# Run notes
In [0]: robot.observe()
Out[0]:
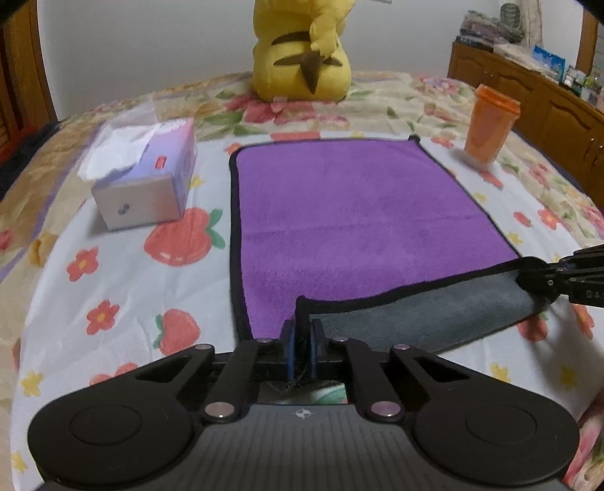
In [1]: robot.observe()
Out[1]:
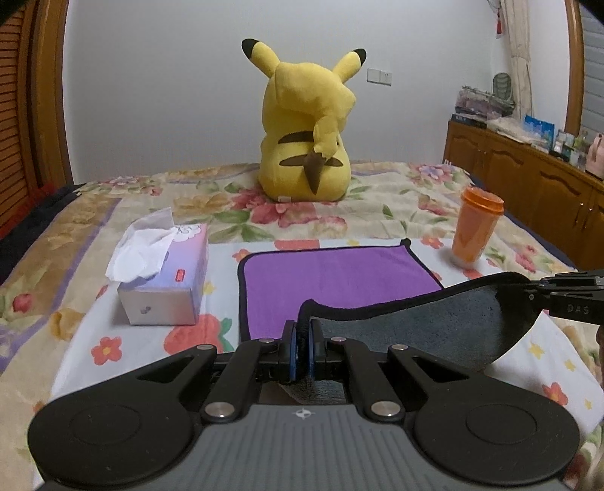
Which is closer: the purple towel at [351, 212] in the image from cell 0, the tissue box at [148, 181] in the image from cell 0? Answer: Pretty sure it's the tissue box.
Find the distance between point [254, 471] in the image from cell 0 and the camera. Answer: About 0.040 metres from the camera.
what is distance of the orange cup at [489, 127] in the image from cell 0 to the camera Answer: Roughly 0.332 metres from the viewpoint.
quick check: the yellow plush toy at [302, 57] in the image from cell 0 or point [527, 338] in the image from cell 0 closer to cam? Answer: Point [527, 338] in the image from cell 0 sits closer.
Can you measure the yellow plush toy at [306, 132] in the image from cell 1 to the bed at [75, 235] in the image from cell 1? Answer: About 0.581 metres.
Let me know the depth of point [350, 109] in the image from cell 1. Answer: Looks like 0.598 metres.
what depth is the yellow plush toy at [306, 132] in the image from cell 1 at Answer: Estimated at 0.623 metres.
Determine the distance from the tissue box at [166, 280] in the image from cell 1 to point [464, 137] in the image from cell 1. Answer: Around 1.984 metres.
